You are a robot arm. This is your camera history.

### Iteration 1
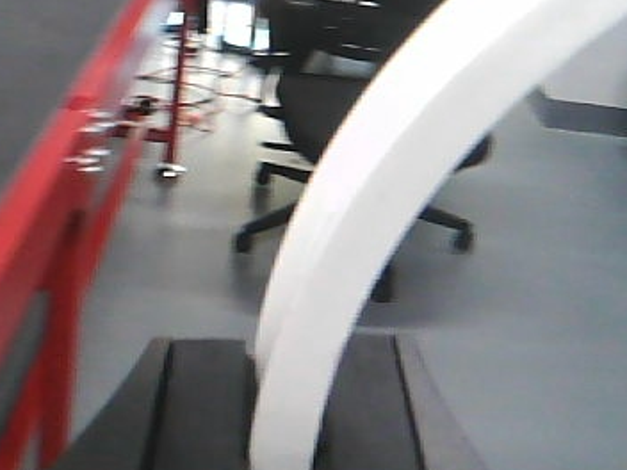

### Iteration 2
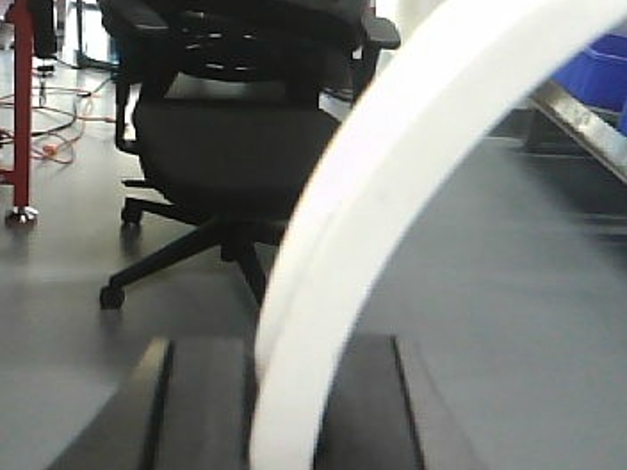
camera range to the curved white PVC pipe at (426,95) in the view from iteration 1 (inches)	3
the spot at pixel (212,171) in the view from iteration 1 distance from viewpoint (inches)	95
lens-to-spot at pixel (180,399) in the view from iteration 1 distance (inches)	4
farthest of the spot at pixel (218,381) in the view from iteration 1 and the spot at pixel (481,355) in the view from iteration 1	spot at pixel (481,355) in the view from iteration 1
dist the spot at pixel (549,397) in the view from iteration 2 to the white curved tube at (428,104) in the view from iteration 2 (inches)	74
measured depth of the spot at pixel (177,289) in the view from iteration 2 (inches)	78
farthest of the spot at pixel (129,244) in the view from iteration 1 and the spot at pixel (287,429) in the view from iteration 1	spot at pixel (129,244) in the view from iteration 1
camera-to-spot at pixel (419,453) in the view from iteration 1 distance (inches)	3
